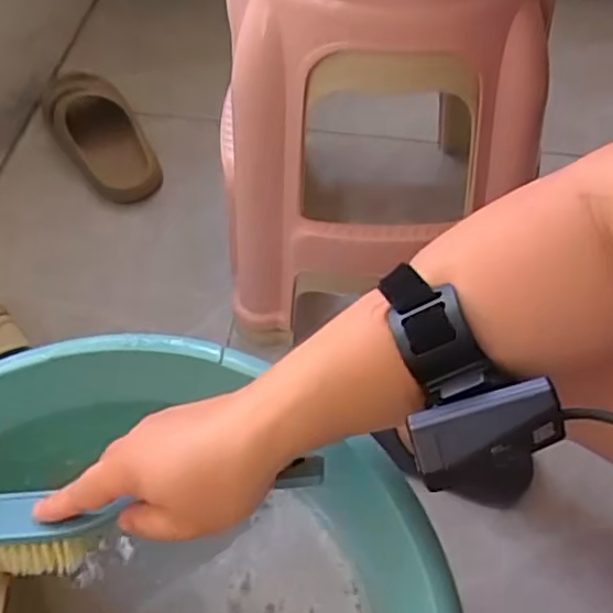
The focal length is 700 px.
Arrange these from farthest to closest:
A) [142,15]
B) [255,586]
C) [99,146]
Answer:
[142,15] > [99,146] > [255,586]

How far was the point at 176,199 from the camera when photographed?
114.3cm

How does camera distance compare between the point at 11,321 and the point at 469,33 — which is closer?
the point at 469,33

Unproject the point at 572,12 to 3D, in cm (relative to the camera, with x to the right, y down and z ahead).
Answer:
(54.3, -60.0, 136.2)

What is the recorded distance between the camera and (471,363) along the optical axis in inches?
12.88

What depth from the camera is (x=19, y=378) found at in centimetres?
44.0

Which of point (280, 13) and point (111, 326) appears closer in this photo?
point (280, 13)

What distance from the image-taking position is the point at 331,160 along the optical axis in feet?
3.994

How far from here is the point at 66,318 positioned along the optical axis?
93.3cm

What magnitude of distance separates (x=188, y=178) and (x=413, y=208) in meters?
0.380

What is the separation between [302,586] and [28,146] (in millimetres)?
1022

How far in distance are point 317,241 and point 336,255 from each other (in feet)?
0.090

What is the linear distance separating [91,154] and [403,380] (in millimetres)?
914

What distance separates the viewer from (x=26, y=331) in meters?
0.927

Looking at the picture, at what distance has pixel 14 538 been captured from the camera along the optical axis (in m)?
0.399

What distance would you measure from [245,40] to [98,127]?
58.5 cm

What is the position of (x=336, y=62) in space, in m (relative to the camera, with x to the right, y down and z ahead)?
(0.026, -0.206, 0.576)

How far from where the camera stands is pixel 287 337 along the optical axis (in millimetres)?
906

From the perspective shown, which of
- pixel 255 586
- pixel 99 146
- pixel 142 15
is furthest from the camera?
pixel 142 15

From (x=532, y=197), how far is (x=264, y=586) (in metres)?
0.288

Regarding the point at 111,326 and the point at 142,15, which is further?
the point at 142,15

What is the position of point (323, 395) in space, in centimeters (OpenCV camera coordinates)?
(0.9, 4.2, 33.7)

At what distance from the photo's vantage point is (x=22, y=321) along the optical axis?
0.934 metres
